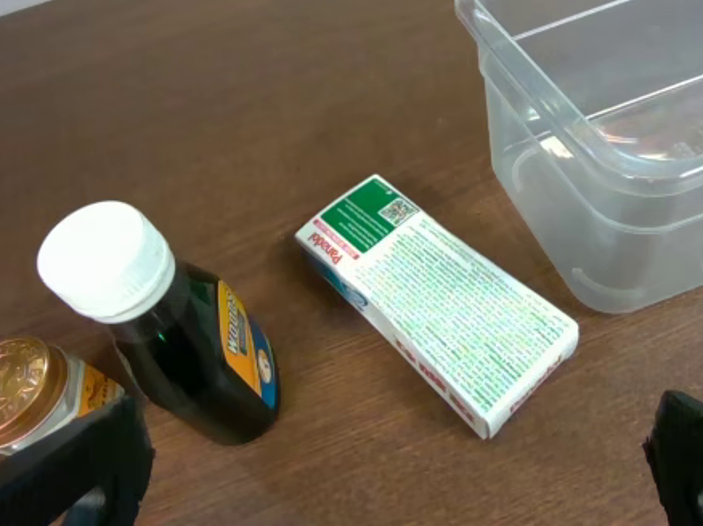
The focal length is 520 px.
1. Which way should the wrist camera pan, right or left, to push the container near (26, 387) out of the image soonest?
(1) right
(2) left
(1)
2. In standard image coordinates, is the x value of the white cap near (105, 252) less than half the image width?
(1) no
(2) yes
(2)
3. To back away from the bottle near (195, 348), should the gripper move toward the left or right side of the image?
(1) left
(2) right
(2)
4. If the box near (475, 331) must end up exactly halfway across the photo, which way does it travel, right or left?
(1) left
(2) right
(1)
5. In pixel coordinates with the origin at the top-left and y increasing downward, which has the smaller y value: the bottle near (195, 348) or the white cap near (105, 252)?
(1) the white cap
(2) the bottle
(1)
